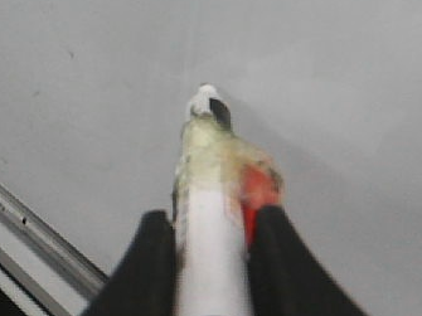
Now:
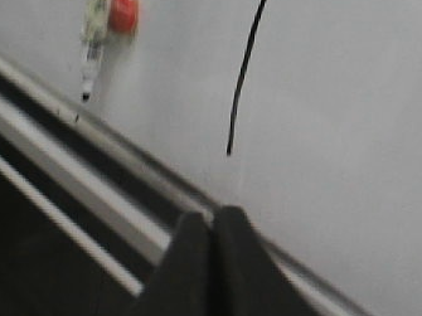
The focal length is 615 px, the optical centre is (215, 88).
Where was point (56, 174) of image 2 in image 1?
[16, 272]
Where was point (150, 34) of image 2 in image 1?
[85, 144]
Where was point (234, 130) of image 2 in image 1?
hidden
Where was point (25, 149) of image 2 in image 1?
out of view
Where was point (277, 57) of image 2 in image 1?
hidden
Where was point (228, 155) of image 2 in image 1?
hidden
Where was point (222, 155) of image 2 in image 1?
hidden
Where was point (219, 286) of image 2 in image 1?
on the gripper
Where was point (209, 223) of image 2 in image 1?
on the gripper
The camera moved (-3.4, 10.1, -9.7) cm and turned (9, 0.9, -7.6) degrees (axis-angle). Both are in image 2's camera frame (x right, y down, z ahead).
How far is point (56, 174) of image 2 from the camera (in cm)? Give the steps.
In image 1: (16, 272)
Lens distortion: small
With the camera's turn undone = (16, 272) rotated by (-9, -0.9, 7.6) degrees = (-38, 353)
Disparity in y = 353 − 174 = 179 px
Pixels from centre = 353 − 88 = 265 px
Depth = (focal length × move down − pixels from centre × move ahead) ÷ disparity = (615 × 10.1 − 265 × (-9.7)) ÷ 179 = (6211.5 − (-2570.5)) ÷ 179 = 8782 ÷ 179 = 49.1 cm
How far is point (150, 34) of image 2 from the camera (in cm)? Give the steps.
In image 1: (85, 144)
Lens distortion: small
With the camera's turn undone = (85, 144) rotated by (-9, -0.9, 7.6) degrees = (59, 225)
Disparity in y = 225 − 34 = 191 px
Pixels from centre = 225 − 88 = 137 px
Depth = (focal length × move down − pixels from centre × move ahead) ÷ disparity = (615 × 10.1 − 137 × (-9.7)) ÷ 191 = (6211.5 − (-1328.9)) ÷ 191 = 7540.4 ÷ 191 = 39.5 cm
